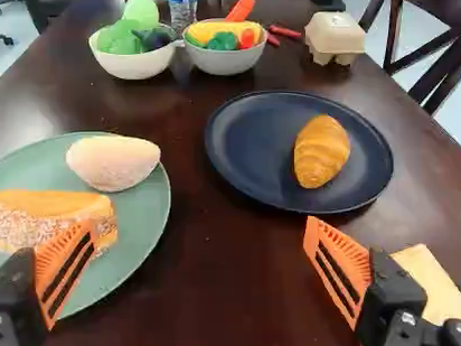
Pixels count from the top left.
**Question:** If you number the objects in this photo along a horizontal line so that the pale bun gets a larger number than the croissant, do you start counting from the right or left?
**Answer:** Right.

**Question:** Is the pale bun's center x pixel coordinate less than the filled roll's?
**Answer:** No.

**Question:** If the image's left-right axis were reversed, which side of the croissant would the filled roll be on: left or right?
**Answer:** Right.

